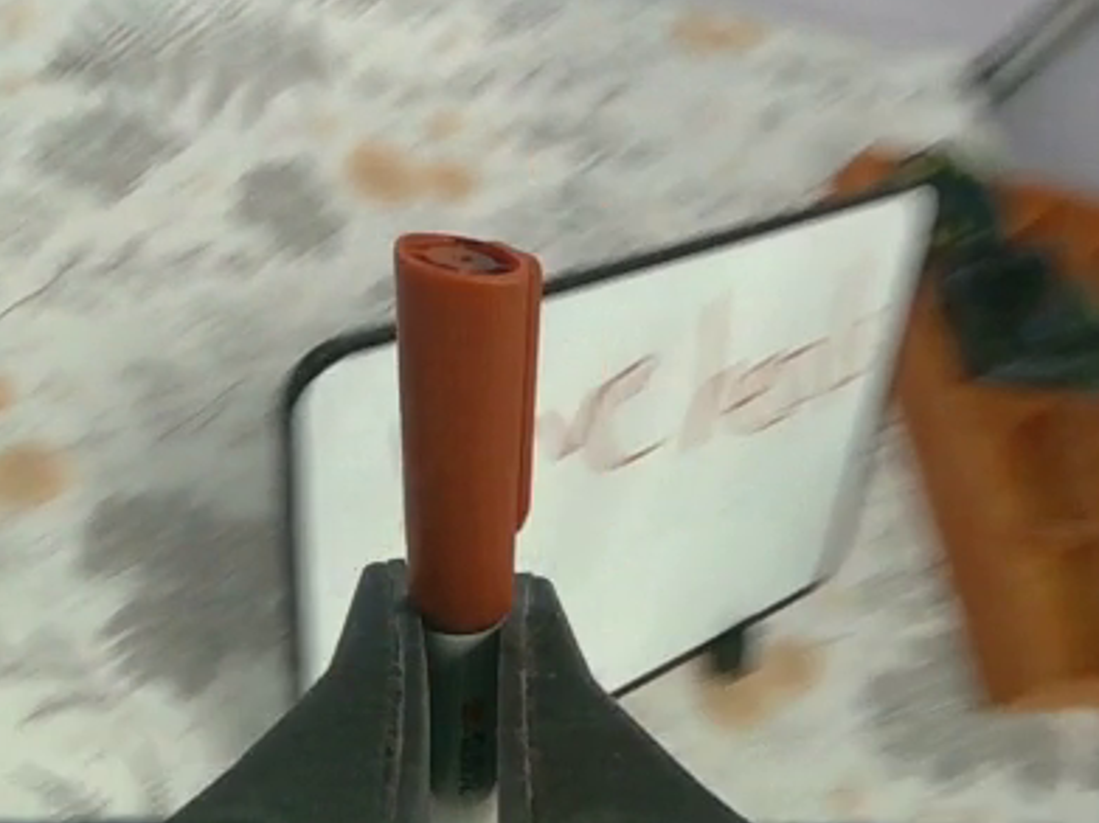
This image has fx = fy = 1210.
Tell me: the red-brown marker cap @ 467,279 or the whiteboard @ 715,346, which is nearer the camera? The red-brown marker cap
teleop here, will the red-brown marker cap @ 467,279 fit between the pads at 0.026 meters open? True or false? True
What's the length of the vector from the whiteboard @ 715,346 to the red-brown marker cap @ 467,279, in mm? ~354 millimeters
